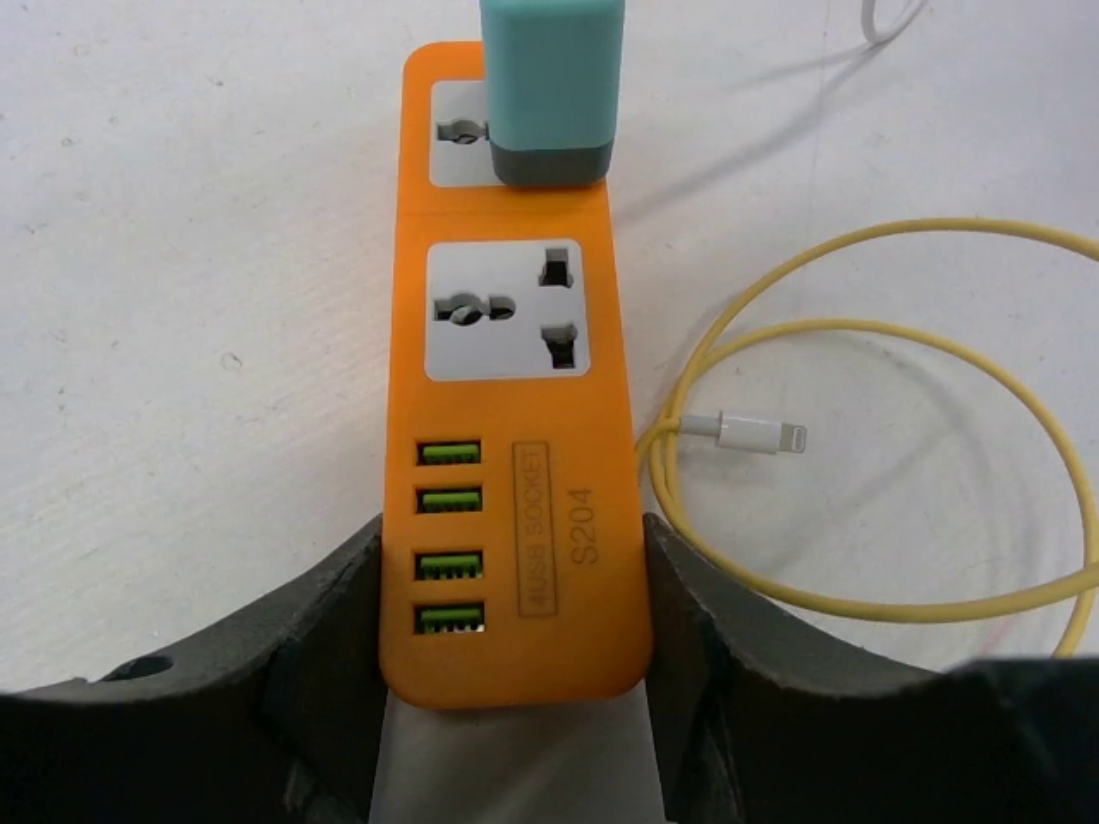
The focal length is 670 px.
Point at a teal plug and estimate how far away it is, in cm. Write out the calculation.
Pixel: (550, 86)
Opposite edges: (486, 92), (619, 92)
Apparent span = 619 - 486 = 133 px
Physical span ≈ 2.6 cm
Distance from the camera = focal length × physical span / apparent span = 670 × 2.6 / 133 = 13.1 cm
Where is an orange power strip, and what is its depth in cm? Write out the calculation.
Pixel: (516, 430)
Opposite edges: (388, 375), (625, 375)
Apparent span = 625 - 388 = 237 px
Physical span ≈ 4.7 cm
Distance from the camera = focal length × physical span / apparent span = 670 × 4.7 / 237 = 13.3 cm
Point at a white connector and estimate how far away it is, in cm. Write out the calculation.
Pixel: (742, 430)
Opposite edges: (679, 423), (806, 443)
Apparent span = √((806 - 679)² + (443 - 423)²) = 129 px
Physical span ≈ 3.4 cm
Distance from the camera = focal length × physical span / apparent span = 670 × 3.4 / 129 = 17.7 cm
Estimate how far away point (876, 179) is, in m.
0.211
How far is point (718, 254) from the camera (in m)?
0.193
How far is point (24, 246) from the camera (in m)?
0.169
